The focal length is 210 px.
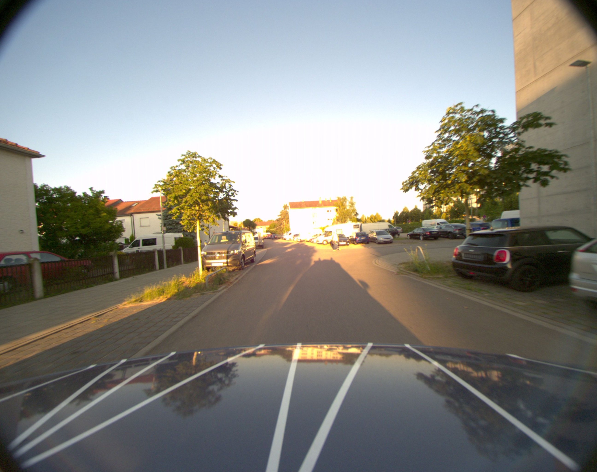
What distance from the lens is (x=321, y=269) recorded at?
33.7 ft

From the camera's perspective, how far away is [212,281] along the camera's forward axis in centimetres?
707

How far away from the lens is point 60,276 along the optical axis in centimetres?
671

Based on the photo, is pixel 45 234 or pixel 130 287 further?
pixel 45 234

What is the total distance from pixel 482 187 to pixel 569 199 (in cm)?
563

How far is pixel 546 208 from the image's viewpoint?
9.34 m

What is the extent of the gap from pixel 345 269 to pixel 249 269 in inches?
189

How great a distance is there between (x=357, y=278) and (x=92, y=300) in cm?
838

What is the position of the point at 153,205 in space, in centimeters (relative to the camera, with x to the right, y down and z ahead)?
(-2233, -506, 3205)

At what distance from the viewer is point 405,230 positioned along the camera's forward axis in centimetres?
4380

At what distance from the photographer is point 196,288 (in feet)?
22.1

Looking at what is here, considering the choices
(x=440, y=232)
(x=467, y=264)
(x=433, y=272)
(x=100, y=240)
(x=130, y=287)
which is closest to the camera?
(x=467, y=264)

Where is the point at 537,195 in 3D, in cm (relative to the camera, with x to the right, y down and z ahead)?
(1093, -198, 964)

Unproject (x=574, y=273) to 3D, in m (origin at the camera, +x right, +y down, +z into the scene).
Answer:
(4.45, 0.57, 3.40)

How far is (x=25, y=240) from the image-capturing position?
9.20m

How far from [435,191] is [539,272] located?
353 cm

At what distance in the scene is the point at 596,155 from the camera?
773 cm

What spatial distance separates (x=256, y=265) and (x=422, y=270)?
27.7ft

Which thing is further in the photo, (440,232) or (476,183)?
(440,232)

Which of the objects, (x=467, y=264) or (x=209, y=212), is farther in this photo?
(x=209, y=212)

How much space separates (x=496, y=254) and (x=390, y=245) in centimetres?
1719

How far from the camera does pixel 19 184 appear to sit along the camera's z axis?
29.9 feet

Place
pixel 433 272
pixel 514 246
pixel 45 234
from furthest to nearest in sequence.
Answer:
pixel 45 234
pixel 433 272
pixel 514 246
